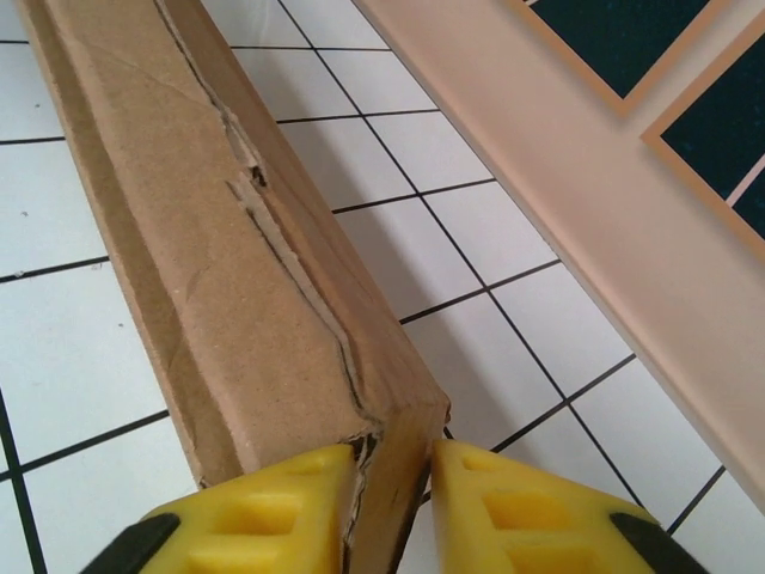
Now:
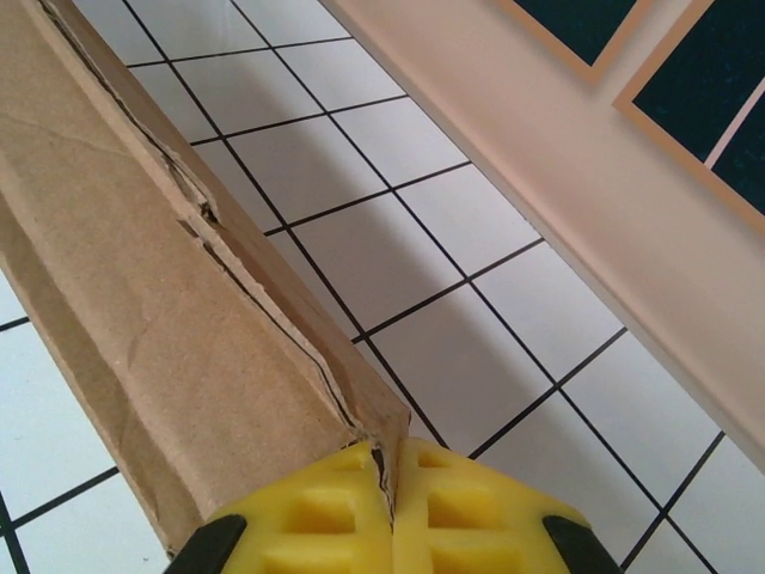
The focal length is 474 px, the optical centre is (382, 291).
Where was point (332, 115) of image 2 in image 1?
[367, 118]
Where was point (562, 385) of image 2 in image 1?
[571, 401]
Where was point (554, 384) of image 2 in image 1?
[563, 399]
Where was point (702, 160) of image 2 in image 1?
[724, 198]
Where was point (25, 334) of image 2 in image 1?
[52, 283]
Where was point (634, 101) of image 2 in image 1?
[662, 135]
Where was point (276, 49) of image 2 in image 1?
[319, 51]
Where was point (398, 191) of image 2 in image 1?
[425, 197]
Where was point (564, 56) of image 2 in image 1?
[598, 87]
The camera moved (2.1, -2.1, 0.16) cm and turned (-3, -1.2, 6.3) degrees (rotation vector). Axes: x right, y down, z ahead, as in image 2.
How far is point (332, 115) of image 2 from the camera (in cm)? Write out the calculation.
Same point in image 1: (367, 118)
Lens distortion: small
Without the rotation = (367, 118) rotated by (3, 1.2, -6.3) degrees = (356, 92)
Shift in x = 356 - 332 = 24 px
Pixels from centre = 356 - 382 = -26 px
Depth = (focal length * move right - pixels from centre * move ahead) / shift = (474 * 2.1 - (-26) * 0.16) / 24 = (995.4 - (-4.16)) / 24 = 999.56 / 24 = 41.6 cm
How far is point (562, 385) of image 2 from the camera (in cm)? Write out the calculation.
Same point in image 1: (571, 401)
Lens distortion: small
Without the rotation = (571, 401) rotated by (3, 1.2, -6.3) degrees = (590, 354)
Shift in y = 354 - 385 = -31 px
Pixels from centre = 354 - 291 = 63 px
Depth = (focal length * move down - pixels from centre * move ahead) / shift = (474 * (-2.1) - 63 * 0.16) / (-31) = (-995.4 - 10.08) / (-31) = -1005.48 / (-31) = 32.4 cm
